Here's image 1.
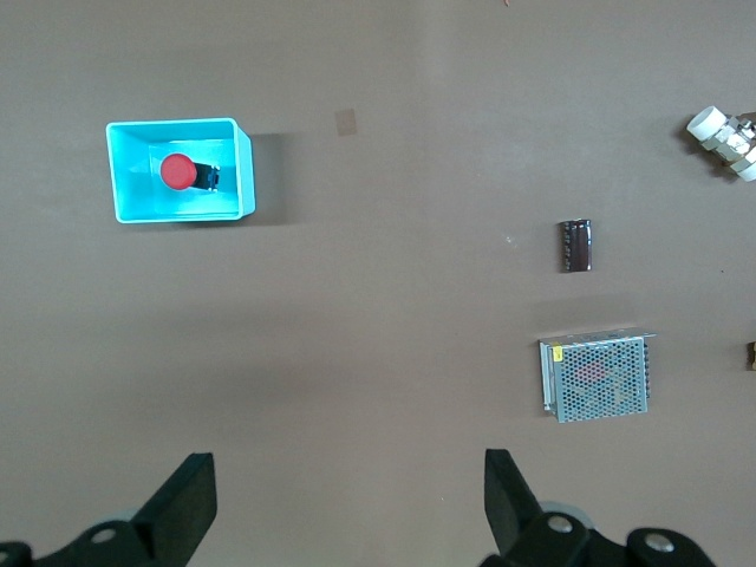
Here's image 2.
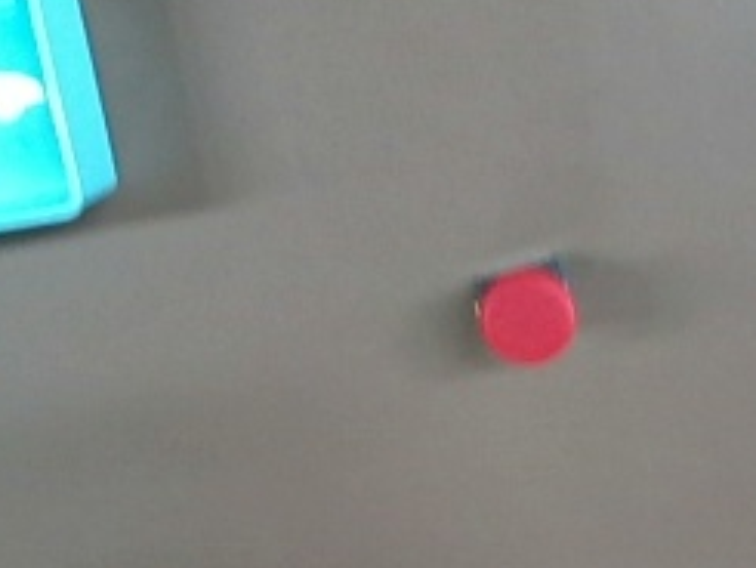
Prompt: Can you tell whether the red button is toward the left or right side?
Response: Right

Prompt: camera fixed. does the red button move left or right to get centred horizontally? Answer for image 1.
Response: Right

